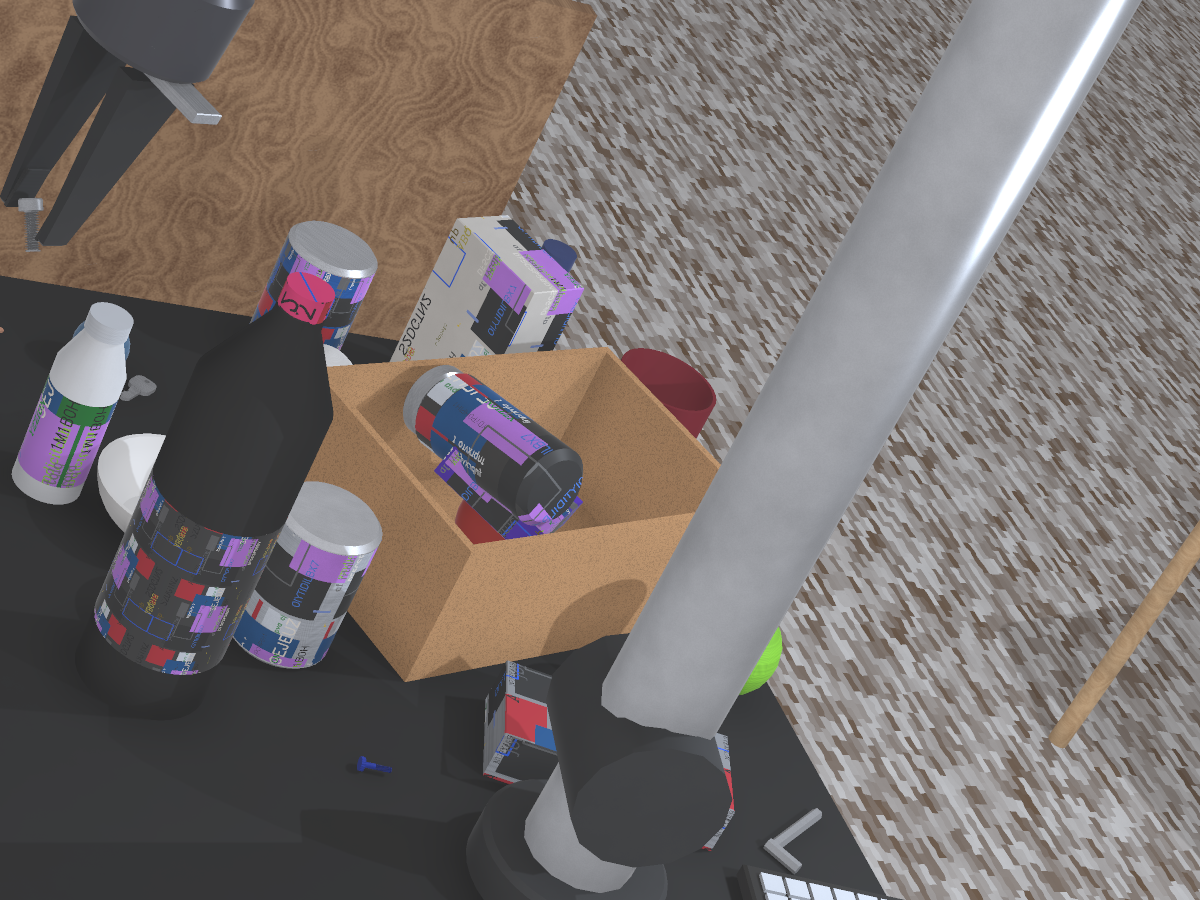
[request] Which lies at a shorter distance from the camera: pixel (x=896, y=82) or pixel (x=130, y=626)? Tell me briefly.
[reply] Pixel (x=130, y=626), it seems.
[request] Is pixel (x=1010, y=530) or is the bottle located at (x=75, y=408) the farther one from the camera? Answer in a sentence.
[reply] It would be pixel (x=1010, y=530).
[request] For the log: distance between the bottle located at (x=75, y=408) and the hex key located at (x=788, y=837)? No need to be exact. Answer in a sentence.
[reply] I get 58 cm.
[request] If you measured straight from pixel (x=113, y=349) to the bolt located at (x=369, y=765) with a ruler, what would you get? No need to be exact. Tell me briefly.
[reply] Around 33 cm.
